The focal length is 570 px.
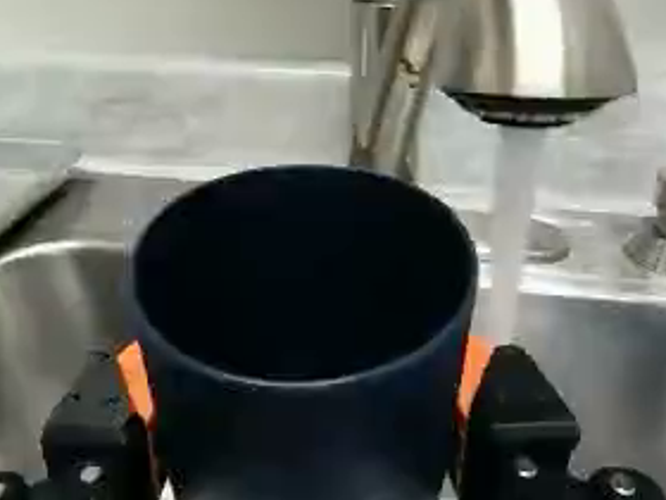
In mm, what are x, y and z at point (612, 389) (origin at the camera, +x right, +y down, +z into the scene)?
(175, 88, 372)

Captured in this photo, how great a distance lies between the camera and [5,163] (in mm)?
470

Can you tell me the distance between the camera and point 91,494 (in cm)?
11.6

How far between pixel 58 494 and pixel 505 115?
136mm

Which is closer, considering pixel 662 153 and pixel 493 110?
pixel 493 110

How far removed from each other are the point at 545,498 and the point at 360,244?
69 mm

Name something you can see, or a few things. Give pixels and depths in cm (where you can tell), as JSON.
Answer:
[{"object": "faucet", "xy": [531, 25], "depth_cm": 14.3}, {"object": "dark blue cup", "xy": [305, 275]}]

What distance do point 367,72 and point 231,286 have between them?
0.226m

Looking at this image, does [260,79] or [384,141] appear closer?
[384,141]

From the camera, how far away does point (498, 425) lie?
123 mm

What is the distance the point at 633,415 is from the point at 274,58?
364 mm

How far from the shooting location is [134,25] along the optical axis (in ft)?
1.504

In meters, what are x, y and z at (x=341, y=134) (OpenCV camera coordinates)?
(0.005, -0.093, 0.458)

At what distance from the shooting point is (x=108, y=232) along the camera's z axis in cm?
40.6

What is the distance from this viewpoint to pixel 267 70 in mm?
448

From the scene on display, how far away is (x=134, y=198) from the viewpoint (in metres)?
0.447

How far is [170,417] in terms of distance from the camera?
0.107 meters

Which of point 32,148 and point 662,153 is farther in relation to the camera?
point 32,148
